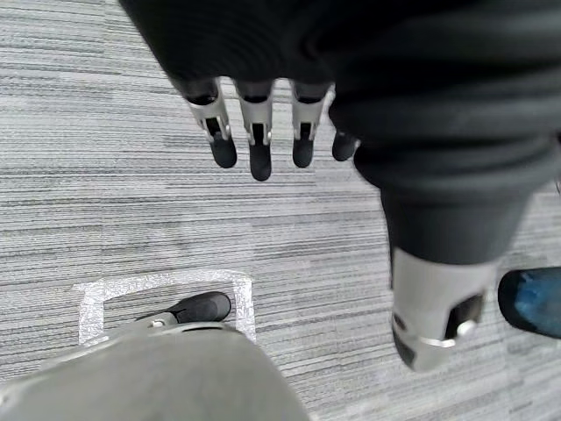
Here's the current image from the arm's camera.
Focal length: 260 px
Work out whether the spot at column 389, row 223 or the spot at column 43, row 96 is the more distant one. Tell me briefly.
That's the spot at column 43, row 96.

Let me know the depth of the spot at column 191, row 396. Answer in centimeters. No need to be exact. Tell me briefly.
The depth is 16 cm.

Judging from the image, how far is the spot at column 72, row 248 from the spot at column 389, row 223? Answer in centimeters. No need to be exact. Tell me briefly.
roughly 63 cm

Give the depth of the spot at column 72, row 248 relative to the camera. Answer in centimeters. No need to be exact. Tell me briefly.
That's 51 cm.

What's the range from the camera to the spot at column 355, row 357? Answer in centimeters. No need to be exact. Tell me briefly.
About 62 cm from the camera.

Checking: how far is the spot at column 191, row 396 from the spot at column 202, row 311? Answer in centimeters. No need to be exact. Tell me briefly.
Roughly 39 cm in a straight line.

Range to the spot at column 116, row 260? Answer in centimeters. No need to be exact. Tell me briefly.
Roughly 53 cm.

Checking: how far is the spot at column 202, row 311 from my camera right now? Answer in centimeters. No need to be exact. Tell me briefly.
Maybe 53 cm.

